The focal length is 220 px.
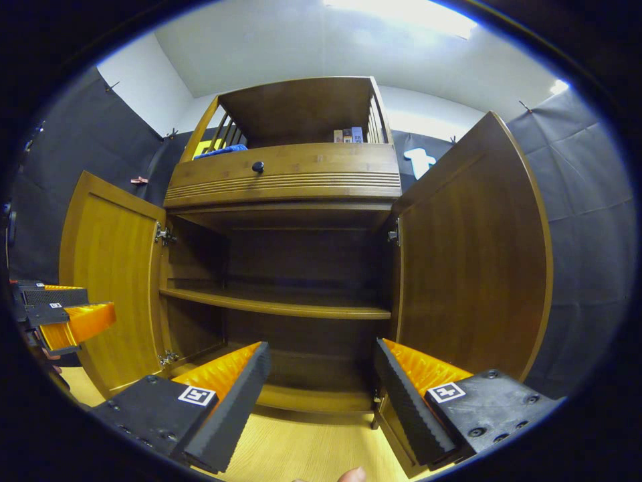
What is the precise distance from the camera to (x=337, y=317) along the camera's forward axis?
367 mm

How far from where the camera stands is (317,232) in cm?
75.8

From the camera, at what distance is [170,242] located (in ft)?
1.580

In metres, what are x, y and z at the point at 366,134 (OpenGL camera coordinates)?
(0.196, 0.523, -0.813)

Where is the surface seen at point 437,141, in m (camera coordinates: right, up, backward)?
(0.722, 0.703, -1.055)

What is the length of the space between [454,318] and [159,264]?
0.611m

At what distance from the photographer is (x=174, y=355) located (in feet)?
1.470

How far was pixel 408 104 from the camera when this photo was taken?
114.4cm

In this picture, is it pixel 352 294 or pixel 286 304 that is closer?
pixel 286 304

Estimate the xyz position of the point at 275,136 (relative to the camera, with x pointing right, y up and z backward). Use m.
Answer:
(-0.217, 0.565, -0.899)

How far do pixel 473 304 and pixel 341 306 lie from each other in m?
0.313

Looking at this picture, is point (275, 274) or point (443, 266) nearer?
point (443, 266)

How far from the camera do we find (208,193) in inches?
17.26

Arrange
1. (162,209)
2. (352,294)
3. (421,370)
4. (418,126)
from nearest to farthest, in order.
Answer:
(421,370)
(162,209)
(352,294)
(418,126)

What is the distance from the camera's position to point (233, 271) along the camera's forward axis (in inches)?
29.71

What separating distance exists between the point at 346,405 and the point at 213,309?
1.924 ft

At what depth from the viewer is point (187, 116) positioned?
3.547 ft

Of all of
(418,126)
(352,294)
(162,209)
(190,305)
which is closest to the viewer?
(162,209)

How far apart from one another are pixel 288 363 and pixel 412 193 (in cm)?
71.9

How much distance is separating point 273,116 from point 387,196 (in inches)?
27.38

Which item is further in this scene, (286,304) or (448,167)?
(286,304)

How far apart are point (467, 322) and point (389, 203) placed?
0.292 metres

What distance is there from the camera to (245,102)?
0.641m
